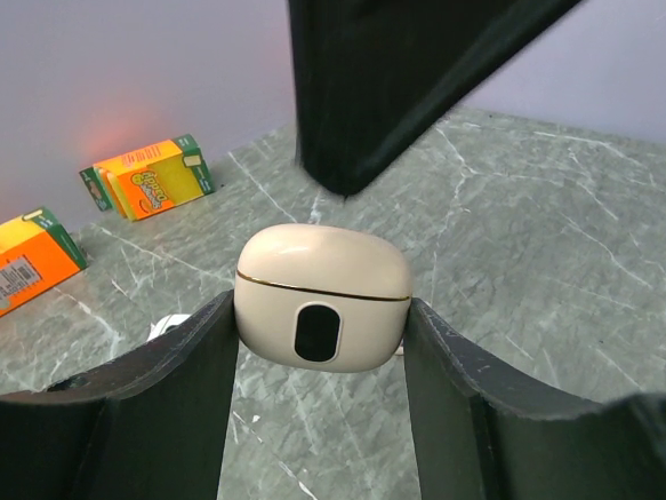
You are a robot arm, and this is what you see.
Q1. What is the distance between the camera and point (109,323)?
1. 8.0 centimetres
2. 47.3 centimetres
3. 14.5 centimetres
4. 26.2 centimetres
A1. 2

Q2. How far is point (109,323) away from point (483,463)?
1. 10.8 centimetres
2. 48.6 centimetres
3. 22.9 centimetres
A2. 2

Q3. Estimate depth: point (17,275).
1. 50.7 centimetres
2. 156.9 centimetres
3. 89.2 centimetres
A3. 1

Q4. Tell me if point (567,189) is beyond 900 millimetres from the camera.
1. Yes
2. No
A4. 2

